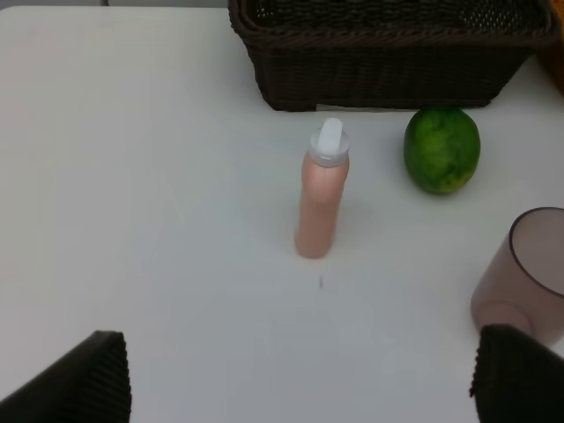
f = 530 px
1. Find the true width of the green fruit.
2.4 inches
2. Can you estimate how wide the pink bottle actually is?
1.1 inches
3. Looking at this photo, what's the depth of the translucent mauve cup?
13.0 inches
4. Can you measure the pink bottle at (326, 160) to the green fruit at (441, 145)?
5.5 inches
